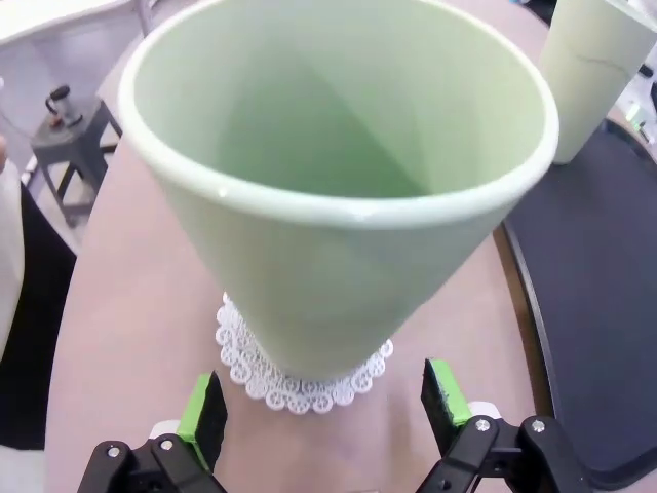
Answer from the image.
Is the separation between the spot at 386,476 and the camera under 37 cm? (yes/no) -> Yes
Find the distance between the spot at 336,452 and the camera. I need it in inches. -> 6.5 in
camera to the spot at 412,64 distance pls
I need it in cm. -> 9.7 cm
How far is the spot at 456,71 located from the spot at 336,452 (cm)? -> 16.8 cm
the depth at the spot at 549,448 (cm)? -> 7.9 cm
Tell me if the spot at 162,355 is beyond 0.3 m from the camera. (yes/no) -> No
